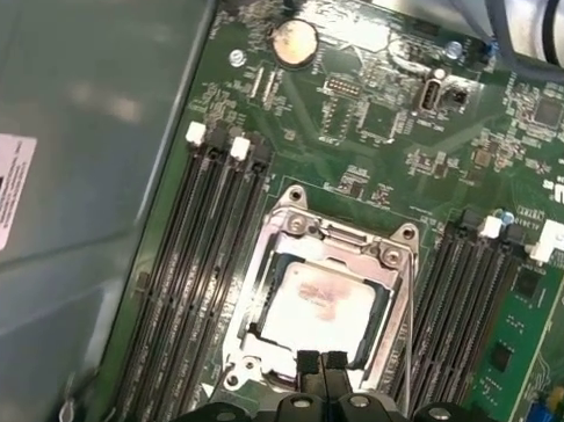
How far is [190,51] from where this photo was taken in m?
0.207

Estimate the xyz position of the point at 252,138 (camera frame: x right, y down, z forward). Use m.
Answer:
(-0.014, -0.034, 0.215)

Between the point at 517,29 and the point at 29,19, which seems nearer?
the point at 29,19

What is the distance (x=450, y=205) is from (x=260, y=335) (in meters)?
0.107

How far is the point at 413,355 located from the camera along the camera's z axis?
216mm

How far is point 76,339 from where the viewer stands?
19.8 cm

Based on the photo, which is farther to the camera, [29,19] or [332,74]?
[332,74]

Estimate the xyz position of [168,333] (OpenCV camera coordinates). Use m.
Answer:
(-0.053, 0.058, 0.221)

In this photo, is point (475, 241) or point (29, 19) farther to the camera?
point (475, 241)

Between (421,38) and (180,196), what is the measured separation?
13.4 centimetres

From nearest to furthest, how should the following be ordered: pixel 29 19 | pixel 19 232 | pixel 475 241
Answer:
pixel 29 19 < pixel 19 232 < pixel 475 241

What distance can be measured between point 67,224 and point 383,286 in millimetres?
134

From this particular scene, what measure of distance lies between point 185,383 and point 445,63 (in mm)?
194

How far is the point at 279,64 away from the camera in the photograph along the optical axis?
212 mm

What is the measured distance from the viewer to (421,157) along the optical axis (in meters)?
0.212

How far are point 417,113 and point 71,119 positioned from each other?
0.148 metres

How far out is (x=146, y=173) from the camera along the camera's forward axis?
0.670ft

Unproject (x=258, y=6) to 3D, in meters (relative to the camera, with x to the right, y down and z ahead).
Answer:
(-0.011, -0.096, 0.212)

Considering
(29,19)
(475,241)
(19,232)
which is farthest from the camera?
(475,241)

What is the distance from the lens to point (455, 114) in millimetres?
210

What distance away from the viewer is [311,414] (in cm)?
10.9

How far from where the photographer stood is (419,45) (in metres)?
0.209

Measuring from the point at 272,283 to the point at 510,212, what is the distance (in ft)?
0.380
